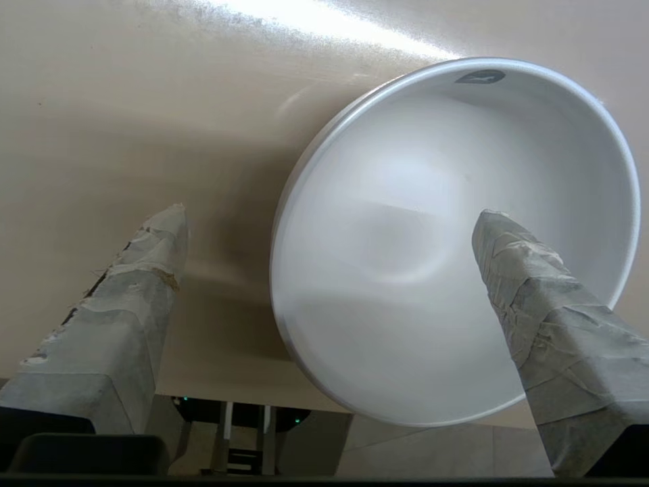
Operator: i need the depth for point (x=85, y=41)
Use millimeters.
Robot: 152 mm
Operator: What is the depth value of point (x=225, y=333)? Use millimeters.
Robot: 198 mm
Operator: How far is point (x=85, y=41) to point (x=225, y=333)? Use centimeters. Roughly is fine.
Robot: 13 cm
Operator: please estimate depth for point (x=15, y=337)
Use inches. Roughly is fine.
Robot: 7 in
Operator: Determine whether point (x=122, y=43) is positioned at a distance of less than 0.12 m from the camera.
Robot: no
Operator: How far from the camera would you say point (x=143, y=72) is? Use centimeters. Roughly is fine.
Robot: 16 cm
